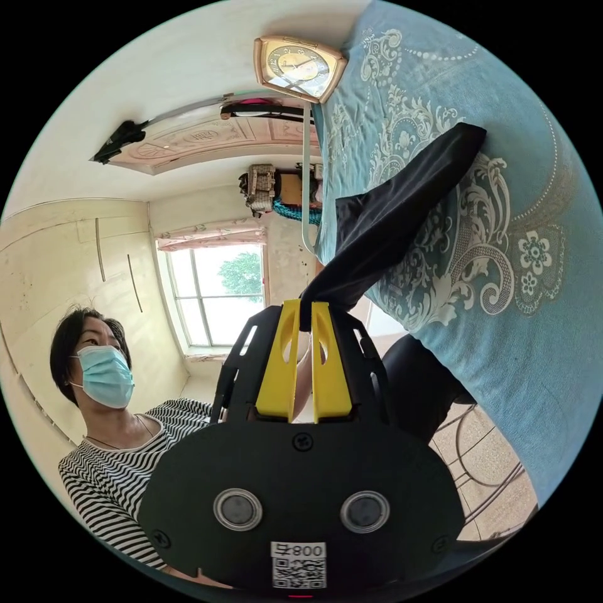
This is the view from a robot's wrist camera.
1. depth check: the point at <232, 181> beyond the point at <168, 333>? Answer in JSON.
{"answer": false}
2. Need to know if the point at <179, 350> is further from the camera than the point at <291, 156>. Answer in JSON.
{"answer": true}
3. Determine the distance from the point at <208, 181> to the point at <168, 333>. Use metres. Answer in JSON.
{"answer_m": 2.87}
4. How far would I have to move to get from the point at <205, 284> to the point at <205, 215> in a straight line in metres? Answer in JSON.
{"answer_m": 1.25}
5. If I'm looking through this camera, how far away is the point at <208, 181> in metres? Answer in JSON.
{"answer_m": 1.88}
6. I want to know how far the point at <205, 215> is from the camera. Use metres. Answer in JSON.
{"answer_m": 2.30}
7. Does the gap between the lens and the point at <205, 284> exceed 1.9 metres? Answer in JSON.
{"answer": true}
